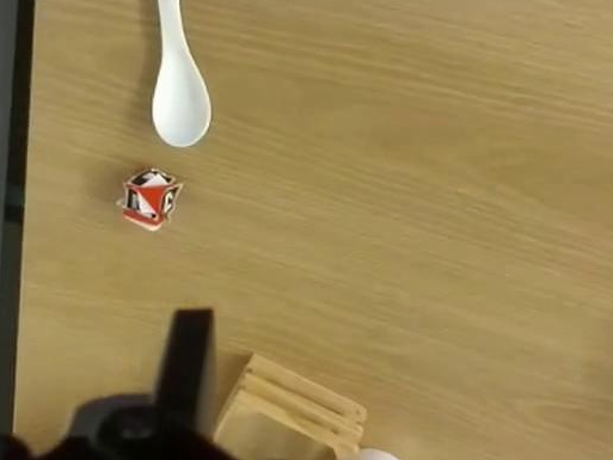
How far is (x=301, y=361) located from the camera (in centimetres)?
74.9

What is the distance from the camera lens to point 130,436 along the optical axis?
0.368ft

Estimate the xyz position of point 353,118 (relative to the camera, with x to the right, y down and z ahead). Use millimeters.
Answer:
(34, -81, 637)

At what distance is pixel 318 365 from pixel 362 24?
0.295m

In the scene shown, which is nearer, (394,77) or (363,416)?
(394,77)

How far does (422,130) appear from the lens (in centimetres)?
63.1

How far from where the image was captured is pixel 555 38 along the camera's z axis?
58.1cm

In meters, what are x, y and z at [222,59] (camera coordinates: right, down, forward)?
(-0.061, -0.124, 0.638)

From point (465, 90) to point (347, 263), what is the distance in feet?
0.553

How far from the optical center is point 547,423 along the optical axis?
72.4cm

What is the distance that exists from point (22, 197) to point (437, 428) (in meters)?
0.465

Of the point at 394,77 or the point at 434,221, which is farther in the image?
the point at 434,221

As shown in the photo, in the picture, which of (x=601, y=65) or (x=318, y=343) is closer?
(x=601, y=65)

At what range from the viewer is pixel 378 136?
640mm

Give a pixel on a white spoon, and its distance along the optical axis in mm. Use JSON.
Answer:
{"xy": [178, 59], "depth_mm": 636}

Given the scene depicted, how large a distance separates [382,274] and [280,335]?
11.0 cm

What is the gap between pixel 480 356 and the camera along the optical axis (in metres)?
0.707

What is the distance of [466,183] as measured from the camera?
2.106 feet
